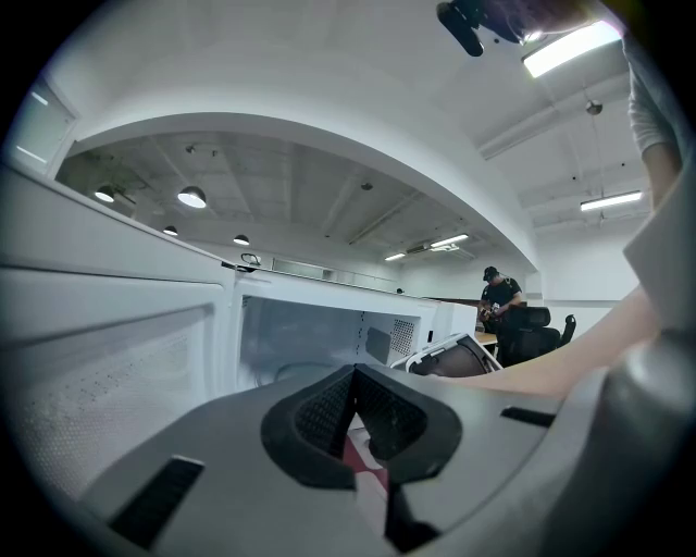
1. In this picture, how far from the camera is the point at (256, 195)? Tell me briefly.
In this image, the depth of the point at (256, 195) is roughly 3317 mm.
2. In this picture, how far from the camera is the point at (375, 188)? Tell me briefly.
In this image, the depth of the point at (375, 188) is roughly 2823 mm.
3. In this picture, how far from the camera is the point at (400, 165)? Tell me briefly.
In this image, the depth of the point at (400, 165) is roughly 1210 mm.
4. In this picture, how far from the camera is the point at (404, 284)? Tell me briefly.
In this image, the depth of the point at (404, 284) is roughly 5437 mm.
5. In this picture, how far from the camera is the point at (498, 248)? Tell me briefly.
In this image, the depth of the point at (498, 248) is roughly 3495 mm.
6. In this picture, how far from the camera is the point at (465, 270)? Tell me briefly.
In this image, the depth of the point at (465, 270) is roughly 4184 mm.
